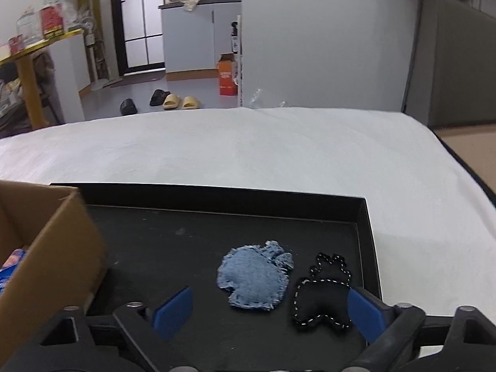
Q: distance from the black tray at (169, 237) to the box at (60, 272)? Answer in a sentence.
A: The straight-line distance between the black tray at (169, 237) and the box at (60, 272) is 0.132 metres.
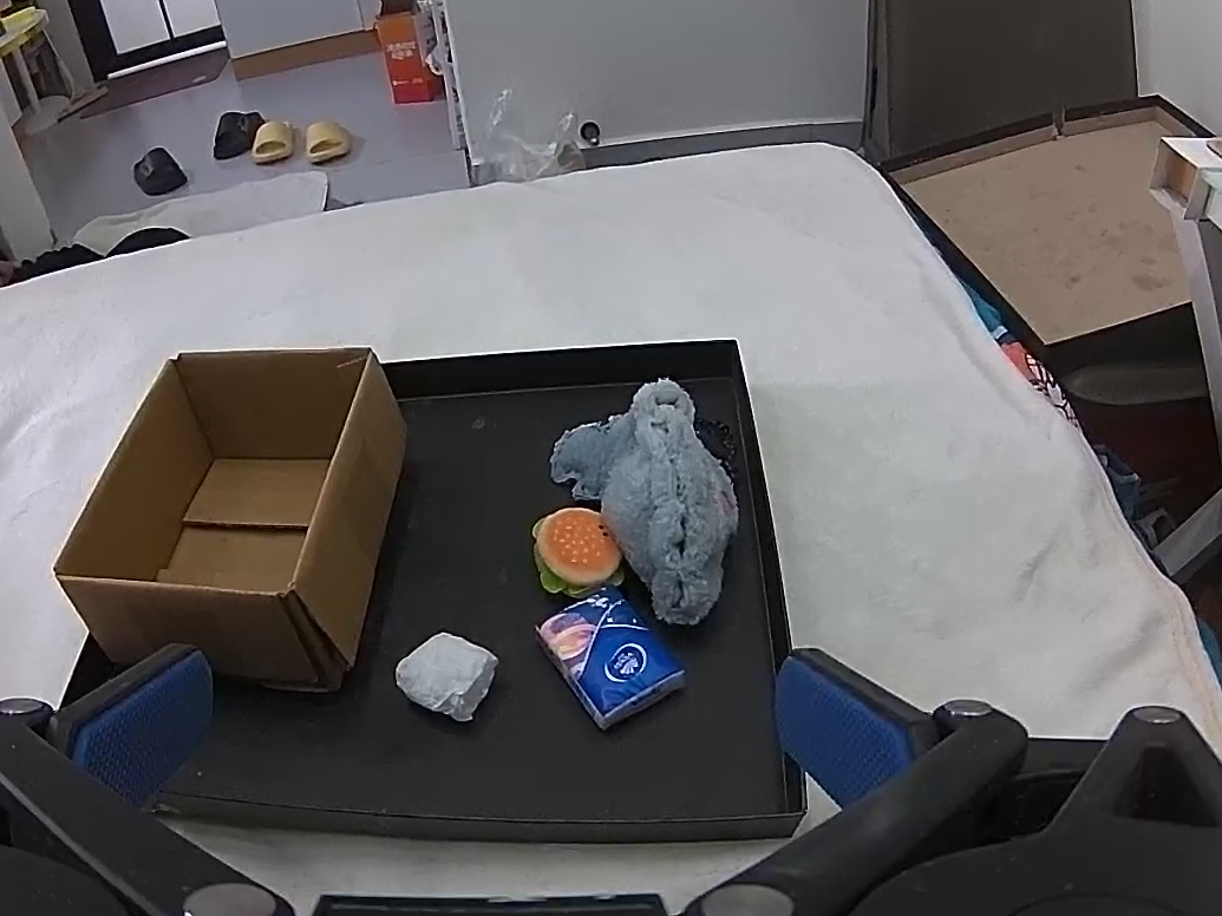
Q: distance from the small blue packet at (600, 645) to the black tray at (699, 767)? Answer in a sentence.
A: The straight-line distance between the small blue packet at (600, 645) and the black tray at (699, 767) is 0.086 metres.
